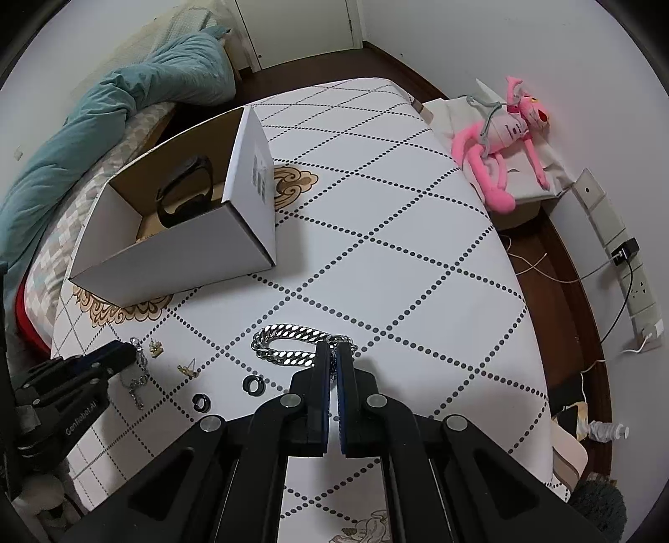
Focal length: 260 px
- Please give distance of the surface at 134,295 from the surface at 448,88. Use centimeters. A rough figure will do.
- 125 cm
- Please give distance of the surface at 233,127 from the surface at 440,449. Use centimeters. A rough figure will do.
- 25 cm
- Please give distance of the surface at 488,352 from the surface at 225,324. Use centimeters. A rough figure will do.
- 17 cm
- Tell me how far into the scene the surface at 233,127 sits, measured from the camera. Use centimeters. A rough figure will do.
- 18 cm
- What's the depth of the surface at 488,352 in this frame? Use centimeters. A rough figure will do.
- 13 cm
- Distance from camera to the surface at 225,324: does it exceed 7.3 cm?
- Yes
